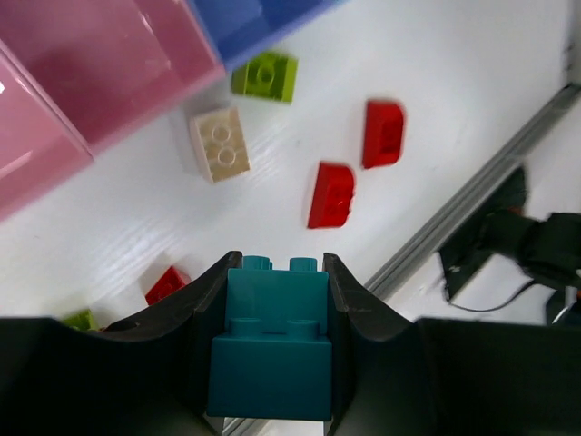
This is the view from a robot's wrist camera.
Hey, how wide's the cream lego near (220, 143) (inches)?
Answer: roughly 1.3 inches
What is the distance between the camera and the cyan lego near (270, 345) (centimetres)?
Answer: roughly 9.4 centimetres
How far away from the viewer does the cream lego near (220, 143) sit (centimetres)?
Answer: roughly 24.1 centimetres
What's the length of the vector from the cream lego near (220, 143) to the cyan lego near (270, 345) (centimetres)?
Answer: roughly 17.5 centimetres
